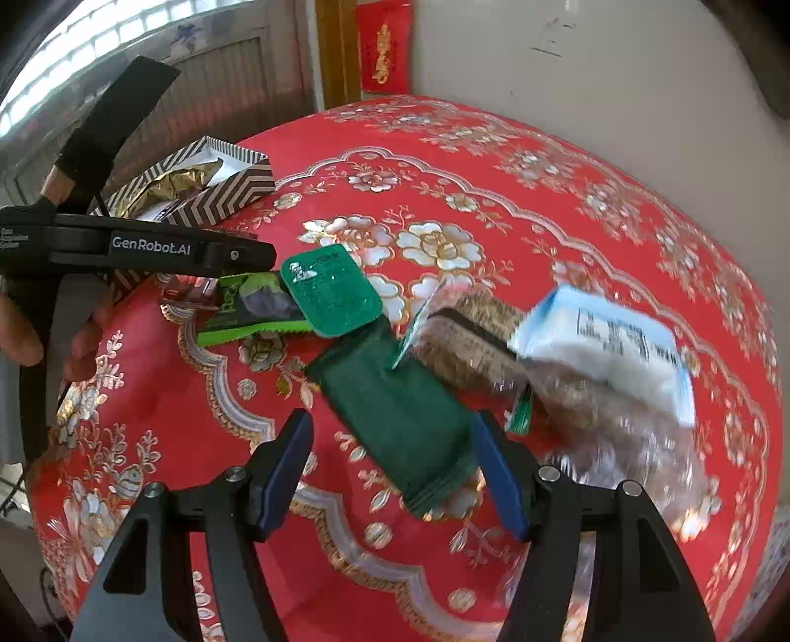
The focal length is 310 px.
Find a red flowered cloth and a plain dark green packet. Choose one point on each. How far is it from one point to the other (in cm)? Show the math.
Red flowered cloth: at (426, 188), depth ≈ 25.1 cm
Plain dark green packet: at (407, 420), depth ≈ 13.0 cm
Gap across the image ≈ 17.0 cm
Depth gap = 25.1 - 13.0 = 12.1 cm
Distance = sqrt(gap across the image^2 + depth gap^2) = sqrt(17.0^2 + 12.1^2) = 20.9 cm
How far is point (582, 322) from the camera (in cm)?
9.9
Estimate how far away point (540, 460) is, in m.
0.124
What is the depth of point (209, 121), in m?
0.440
